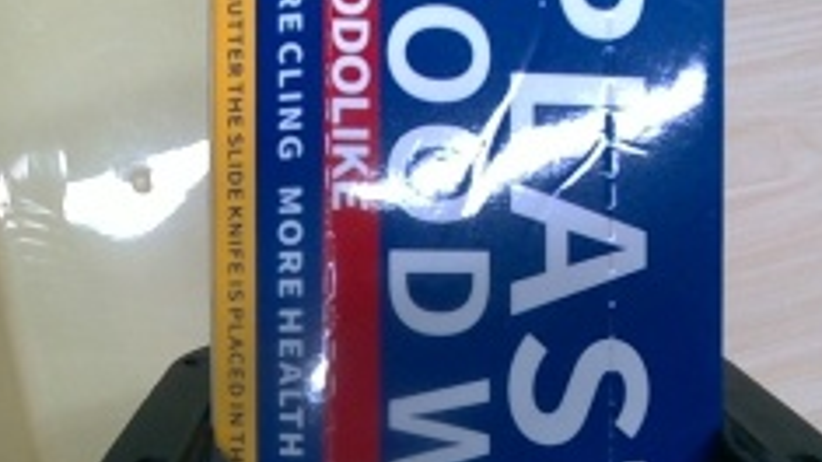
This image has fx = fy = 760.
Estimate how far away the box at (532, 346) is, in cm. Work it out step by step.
Real size ≈ 5.4 cm
Edges: (215, 346), (718, 346)
Size in the image = 718 - 215 = 503 px
Depth = focal length * real size / size in the image = 760 * 5.4 / 503 = 8.2 cm
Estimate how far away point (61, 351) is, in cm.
33.5
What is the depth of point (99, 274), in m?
0.335
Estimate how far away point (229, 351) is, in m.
0.079
